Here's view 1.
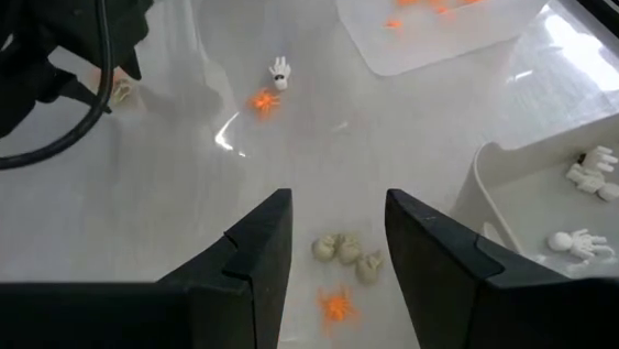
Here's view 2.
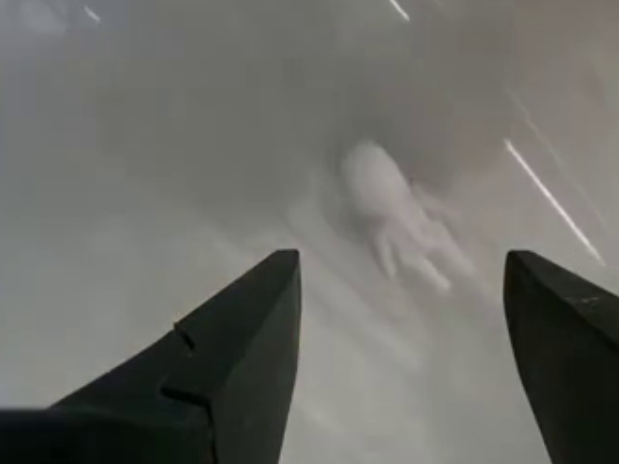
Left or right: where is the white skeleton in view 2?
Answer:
right
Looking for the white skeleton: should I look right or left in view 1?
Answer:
right
